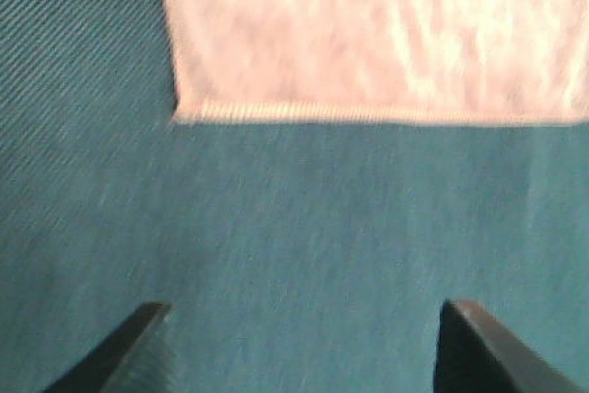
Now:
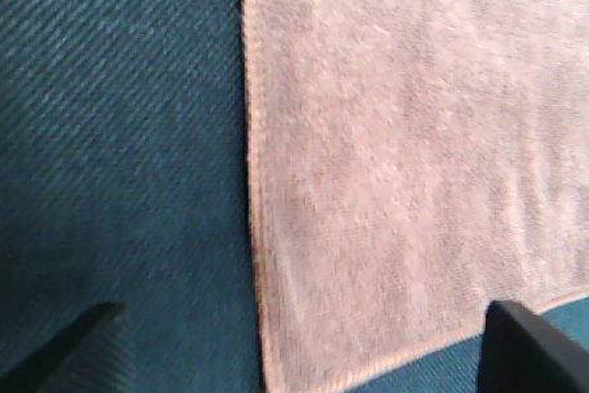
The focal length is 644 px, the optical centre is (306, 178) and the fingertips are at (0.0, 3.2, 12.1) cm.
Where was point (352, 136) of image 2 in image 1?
out of view
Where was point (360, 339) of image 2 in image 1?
[256, 82]
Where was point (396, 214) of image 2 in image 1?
[284, 1]
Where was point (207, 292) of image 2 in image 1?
[129, 19]
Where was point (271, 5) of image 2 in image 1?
out of view
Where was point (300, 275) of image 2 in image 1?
[202, 23]
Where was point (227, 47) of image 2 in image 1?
out of view
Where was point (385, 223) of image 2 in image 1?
[274, 5]
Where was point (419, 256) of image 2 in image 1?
[307, 38]
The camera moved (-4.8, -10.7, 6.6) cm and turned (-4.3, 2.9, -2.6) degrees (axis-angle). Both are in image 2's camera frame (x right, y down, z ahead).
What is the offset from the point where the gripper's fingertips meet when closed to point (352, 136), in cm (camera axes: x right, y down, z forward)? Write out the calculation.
Same point in image 1: out of view, so can't triangulate
Depth by eye ≈ 19.0 cm
Right of the camera = (x - centre x) × depth / focal length = (352 - 306) × 19.0 / 644 = 1.4 cm
Down from the camera = (y - centre y) × depth / focal length = (136 - 178) × 19.0 / 644 = -1.2 cm
From the fingertips = (right, down, depth) - fingertips = (1.4, -1.2, 19.0) - (0.0, 3.2, 12.1) = (1.4, -4.4, 6.9) cm
Between the fingers? no
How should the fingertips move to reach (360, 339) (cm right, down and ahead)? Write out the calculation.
Same point in image 1: (256, 82)
Lens distortion: small
Corrected for the turn = (256, 82) rotated by (4.3, -2.9, 2.6) degrees = (228, 28)
Parallax in y = 28 - 339 = -311 px
Pixels from centre = 28 - 178 = -150 px
Depth = (focal length × move down - pixels from centre × move ahead) / parallax = (644 × (-10.7) - (-150) × 6.6) / (-311) = (-6890.8 - (-990)) / (-311) = -5900.8 / (-311) = 19.0 cm
Right of the camera = (x - centre x) × depth / focal length = (360 - 306) × 19.0 / 644 = 1.6 cm
Down from the camera = (y - centre y) × depth / focal length = (339 - 178) × 19.0 / 644 = 4.8 cm
From the fingertips = (right, down, depth) - fingertips = (1.6, 4.8, 19.0) - (0.0, 3.2, 12.1) = (1.6, 1.6, 6.9) cm
Between the fingers? no
